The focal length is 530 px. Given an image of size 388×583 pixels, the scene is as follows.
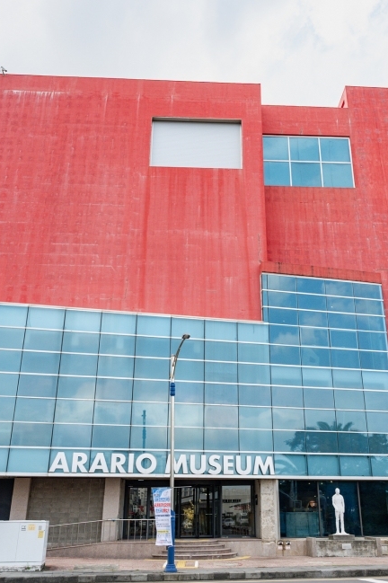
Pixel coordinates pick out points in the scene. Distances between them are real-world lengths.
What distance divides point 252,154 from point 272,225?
4.80m

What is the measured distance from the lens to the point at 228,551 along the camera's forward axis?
77.1 feet

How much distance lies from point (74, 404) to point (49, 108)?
66.6 ft

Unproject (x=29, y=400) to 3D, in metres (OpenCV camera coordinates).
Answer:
(-8.06, 5.34, 26.18)

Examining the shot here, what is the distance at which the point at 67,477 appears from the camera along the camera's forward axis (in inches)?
1028

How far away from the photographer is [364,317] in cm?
3119

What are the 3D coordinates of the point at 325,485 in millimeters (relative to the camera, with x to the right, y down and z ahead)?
(7048, 10394, 27717)

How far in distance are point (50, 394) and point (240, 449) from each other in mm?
9944

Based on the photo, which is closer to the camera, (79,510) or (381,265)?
(79,510)

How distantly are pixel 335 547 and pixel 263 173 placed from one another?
76.9ft

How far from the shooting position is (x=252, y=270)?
31837 millimetres

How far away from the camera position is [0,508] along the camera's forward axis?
2630 cm

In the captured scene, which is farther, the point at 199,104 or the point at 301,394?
the point at 199,104

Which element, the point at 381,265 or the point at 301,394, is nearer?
the point at 301,394

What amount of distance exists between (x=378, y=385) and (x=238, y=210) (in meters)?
13.6

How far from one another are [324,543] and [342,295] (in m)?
14.3

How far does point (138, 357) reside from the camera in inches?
1098

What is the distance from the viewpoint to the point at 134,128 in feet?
116

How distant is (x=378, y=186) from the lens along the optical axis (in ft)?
119

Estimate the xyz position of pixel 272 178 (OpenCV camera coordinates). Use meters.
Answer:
(5.47, -7.86, 36.62)

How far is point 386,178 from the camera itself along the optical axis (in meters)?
36.6
